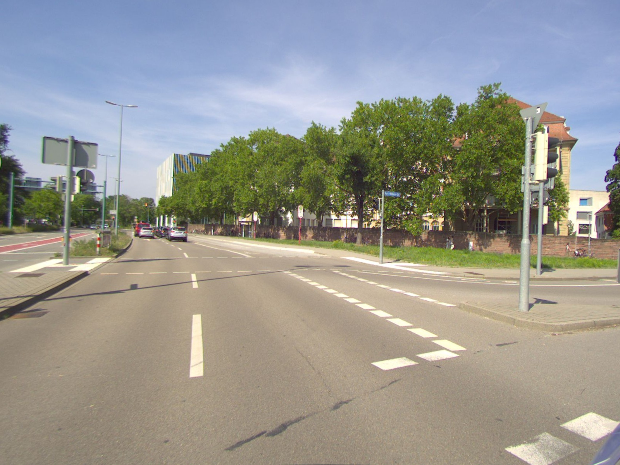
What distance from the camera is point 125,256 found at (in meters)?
18.8

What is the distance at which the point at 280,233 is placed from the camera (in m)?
64.0

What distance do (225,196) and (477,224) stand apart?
41733 mm

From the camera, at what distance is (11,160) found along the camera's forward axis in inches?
2446

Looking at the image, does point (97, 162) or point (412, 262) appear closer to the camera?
point (97, 162)

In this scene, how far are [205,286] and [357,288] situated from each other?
3837mm

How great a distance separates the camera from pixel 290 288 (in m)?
9.68

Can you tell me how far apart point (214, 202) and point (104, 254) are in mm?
48794

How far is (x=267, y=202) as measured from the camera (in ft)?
204

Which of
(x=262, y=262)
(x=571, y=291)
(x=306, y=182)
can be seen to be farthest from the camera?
(x=306, y=182)

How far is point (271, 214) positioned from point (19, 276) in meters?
57.8

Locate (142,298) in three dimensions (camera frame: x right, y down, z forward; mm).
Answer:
(-3443, 1317, 8112)

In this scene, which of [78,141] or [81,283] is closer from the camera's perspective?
[81,283]

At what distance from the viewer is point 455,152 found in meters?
48.0

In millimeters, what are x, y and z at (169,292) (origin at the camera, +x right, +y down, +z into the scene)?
(-3188, 1318, 8921)

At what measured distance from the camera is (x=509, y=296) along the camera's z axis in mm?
9798

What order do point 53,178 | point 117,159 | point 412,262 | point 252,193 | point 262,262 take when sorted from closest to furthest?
point 53,178 < point 262,262 < point 412,262 < point 117,159 < point 252,193

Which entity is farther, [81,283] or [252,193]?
[252,193]

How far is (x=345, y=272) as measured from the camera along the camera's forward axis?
13.8 meters

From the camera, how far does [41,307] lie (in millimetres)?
7284

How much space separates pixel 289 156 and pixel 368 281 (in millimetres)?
51600

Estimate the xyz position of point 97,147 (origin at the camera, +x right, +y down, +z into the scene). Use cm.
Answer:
(-809, -313, 1508)

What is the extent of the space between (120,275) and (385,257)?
1406 centimetres
